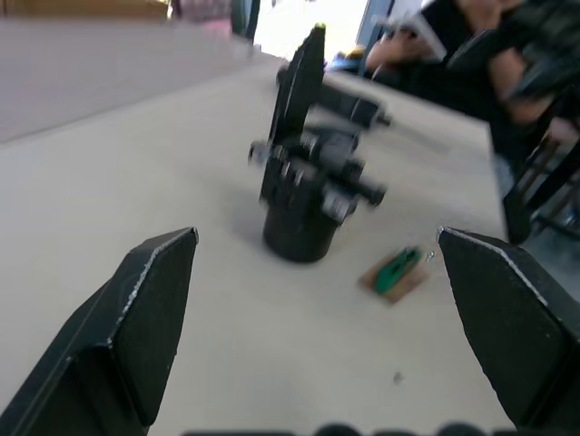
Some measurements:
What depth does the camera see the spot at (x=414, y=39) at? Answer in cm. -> roughly 92.4 centimeters
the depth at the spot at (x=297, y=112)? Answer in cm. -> roughly 22.3 centimeters
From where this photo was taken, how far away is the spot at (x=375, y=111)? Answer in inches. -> roughly 17.4 inches
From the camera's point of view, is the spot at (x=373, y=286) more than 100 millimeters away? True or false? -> true
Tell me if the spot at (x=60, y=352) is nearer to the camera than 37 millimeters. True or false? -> false
